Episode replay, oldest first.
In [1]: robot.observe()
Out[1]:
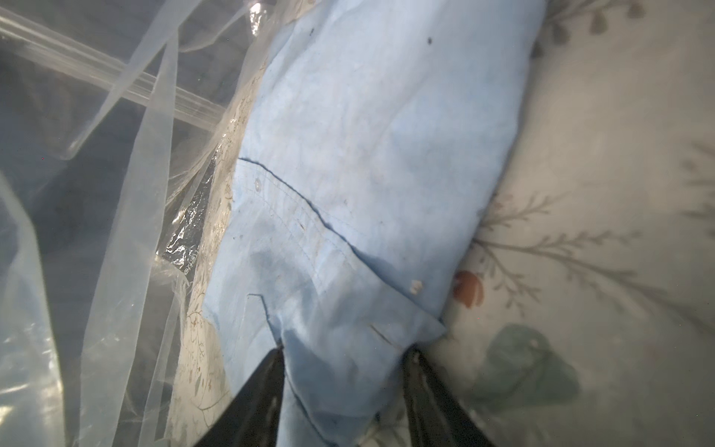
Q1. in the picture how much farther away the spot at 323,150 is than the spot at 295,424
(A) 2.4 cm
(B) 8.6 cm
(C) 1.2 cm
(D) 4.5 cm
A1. D

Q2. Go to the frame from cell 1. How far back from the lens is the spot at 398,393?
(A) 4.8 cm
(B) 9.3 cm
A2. B

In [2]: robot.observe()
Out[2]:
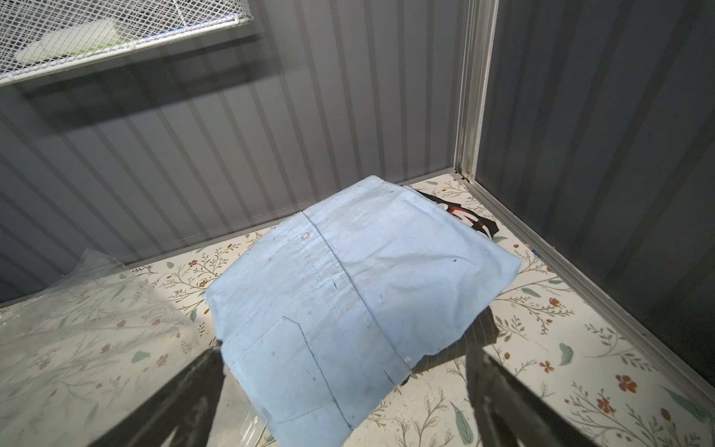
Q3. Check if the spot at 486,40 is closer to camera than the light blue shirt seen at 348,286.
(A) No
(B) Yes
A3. A

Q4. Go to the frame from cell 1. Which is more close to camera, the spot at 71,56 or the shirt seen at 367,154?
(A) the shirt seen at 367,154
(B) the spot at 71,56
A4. A

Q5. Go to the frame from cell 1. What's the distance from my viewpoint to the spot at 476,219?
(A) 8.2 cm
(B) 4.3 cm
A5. A

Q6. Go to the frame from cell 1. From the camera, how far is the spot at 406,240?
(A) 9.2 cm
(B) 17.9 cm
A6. A

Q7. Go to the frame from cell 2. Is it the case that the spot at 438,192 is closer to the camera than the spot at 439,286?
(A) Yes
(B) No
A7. B

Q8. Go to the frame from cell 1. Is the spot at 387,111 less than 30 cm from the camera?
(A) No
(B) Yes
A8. B

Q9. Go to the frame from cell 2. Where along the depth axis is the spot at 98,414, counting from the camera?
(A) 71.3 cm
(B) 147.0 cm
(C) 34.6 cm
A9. C

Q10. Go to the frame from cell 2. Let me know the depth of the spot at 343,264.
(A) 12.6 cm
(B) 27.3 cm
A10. B

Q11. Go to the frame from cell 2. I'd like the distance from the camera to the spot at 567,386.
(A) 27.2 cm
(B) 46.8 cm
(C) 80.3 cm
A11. A

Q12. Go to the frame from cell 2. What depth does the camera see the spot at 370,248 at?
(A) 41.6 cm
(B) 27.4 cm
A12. B

